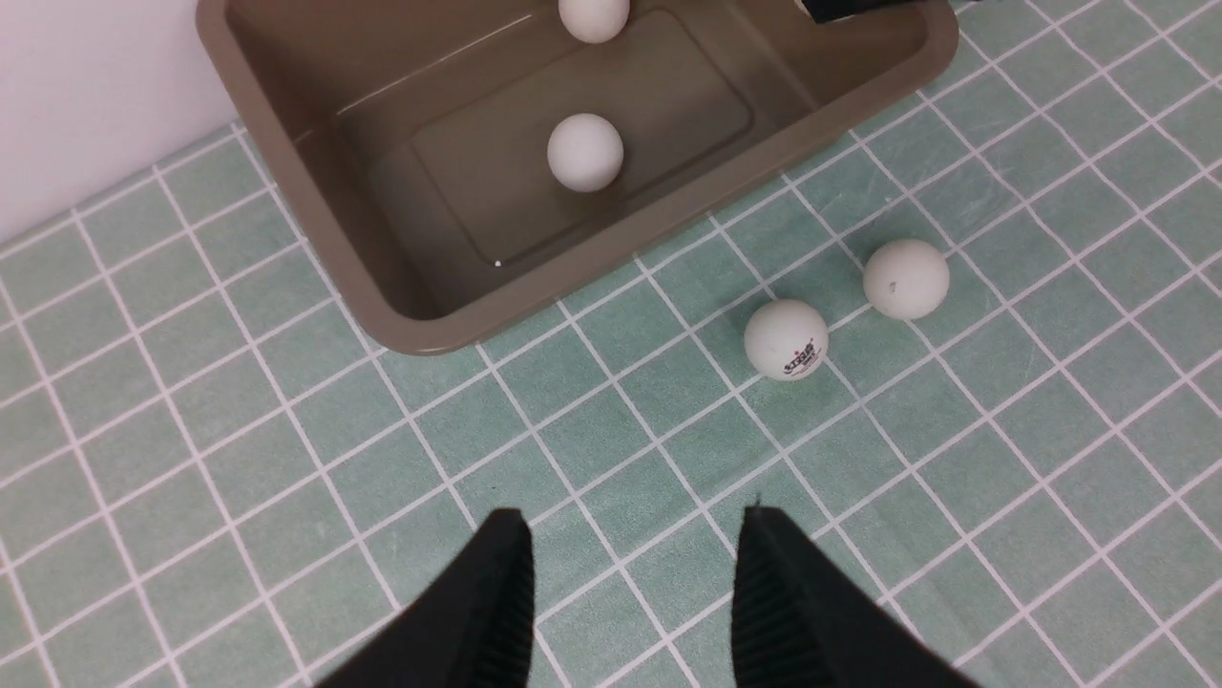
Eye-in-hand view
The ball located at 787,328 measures 0.04 meters across.
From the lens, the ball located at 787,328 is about 0.41 meters away.
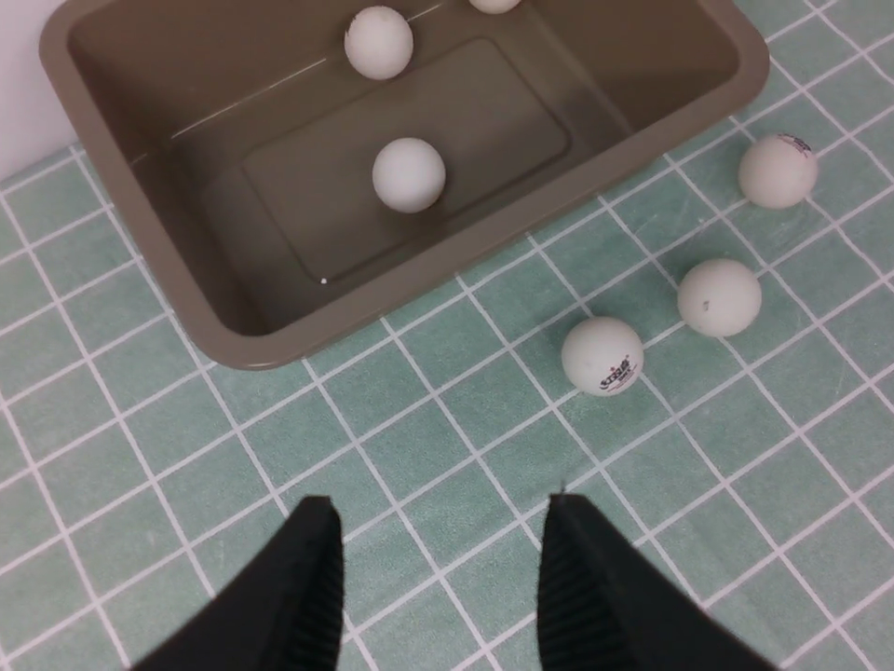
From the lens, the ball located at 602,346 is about 0.41 meters away.
